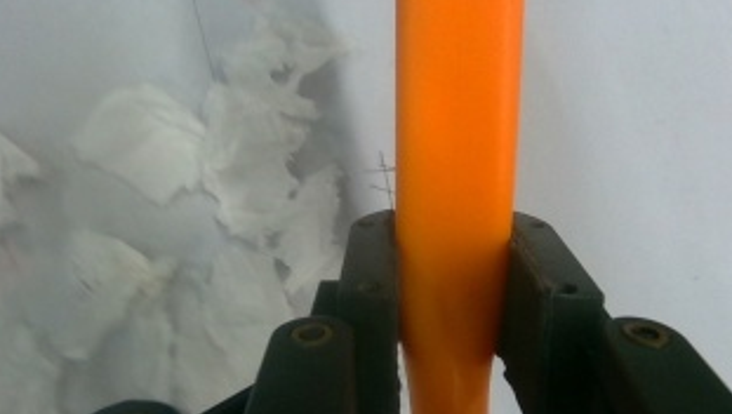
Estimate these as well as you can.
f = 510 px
So how far away from us is the spot at pixel (504, 144) in this picture? Give it in cm. Format: JSON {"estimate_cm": 8.7}
Estimate the true distance between the spot at pixel (504, 144) and the spot at pixel (643, 191). Give it in cm. Format: JSON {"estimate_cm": 19.5}
Distance of the spot at pixel (387, 172) from the lens? Give it in cm. Format: JSON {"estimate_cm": 22.0}
What is the distance between the camera and the spot at pixel (337, 412)? Give it in cm. Format: JSON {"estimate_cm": 5.6}
please estimate depth for the spot at pixel (38, 99)
Give it in cm. Format: JSON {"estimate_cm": 20.6}
